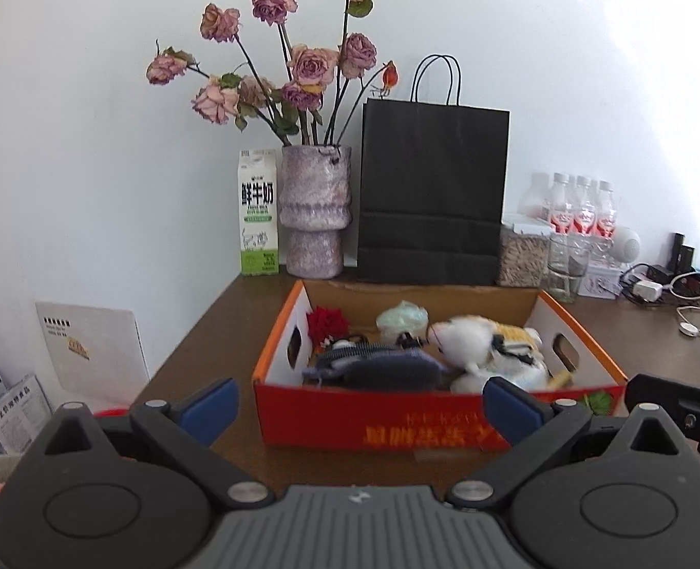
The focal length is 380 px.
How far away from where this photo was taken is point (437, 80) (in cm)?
65.7

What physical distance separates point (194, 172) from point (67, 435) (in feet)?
2.560

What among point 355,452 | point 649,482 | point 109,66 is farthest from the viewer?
point 109,66

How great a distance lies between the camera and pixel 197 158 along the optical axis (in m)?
0.741

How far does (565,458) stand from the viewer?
2.84 inches

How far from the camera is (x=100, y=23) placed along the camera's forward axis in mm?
621

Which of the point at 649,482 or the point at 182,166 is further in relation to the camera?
the point at 182,166

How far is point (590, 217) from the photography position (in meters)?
0.692

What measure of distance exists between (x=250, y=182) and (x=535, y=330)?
20.82 inches

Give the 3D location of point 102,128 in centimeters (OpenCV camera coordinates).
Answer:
(-59.0, -37.0, 71.9)

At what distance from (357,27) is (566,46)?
0.447 metres

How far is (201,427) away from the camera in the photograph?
10.7 cm

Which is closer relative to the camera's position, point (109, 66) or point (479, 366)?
point (479, 366)

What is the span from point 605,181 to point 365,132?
1.756 feet

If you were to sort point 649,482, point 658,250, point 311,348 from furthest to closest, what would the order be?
point 658,250
point 311,348
point 649,482

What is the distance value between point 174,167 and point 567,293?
33.12 inches

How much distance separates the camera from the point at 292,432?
0.299 m

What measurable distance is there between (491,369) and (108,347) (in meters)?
1.010

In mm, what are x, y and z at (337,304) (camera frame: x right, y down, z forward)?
(-16, 26, 501)

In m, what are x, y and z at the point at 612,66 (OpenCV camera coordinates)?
(0.585, -0.492, 0.605)

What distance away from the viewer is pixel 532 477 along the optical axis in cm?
6.2

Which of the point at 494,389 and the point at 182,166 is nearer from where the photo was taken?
the point at 494,389

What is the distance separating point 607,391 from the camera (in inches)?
10.51
